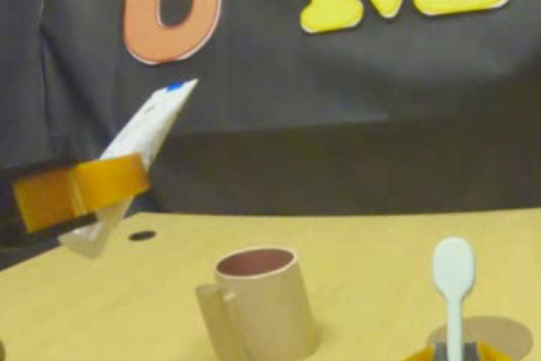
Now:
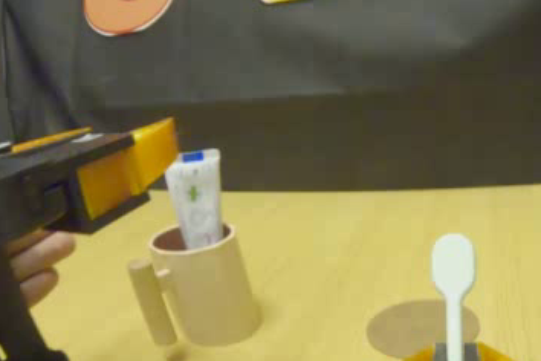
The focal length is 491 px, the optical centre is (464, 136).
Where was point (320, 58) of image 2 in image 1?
[365, 86]
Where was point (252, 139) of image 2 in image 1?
[303, 166]
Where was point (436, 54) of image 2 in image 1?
[478, 80]
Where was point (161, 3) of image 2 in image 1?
[203, 32]
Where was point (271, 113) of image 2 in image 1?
[317, 139]
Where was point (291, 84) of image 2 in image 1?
[336, 111]
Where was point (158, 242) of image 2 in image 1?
[222, 267]
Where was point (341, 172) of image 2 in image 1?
[387, 195]
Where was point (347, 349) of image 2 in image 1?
out of view
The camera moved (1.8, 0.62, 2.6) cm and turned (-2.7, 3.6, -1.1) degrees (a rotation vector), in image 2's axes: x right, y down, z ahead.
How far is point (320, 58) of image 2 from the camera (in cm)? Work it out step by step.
Match in image 1: (365, 86)
Lens distortion: too large to triangulate
Depth by eye ≈ 74.0 cm
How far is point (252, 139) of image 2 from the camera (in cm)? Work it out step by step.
Match in image 1: (303, 166)
Lens distortion: too large to triangulate
Depth by eye ≈ 77.2 cm
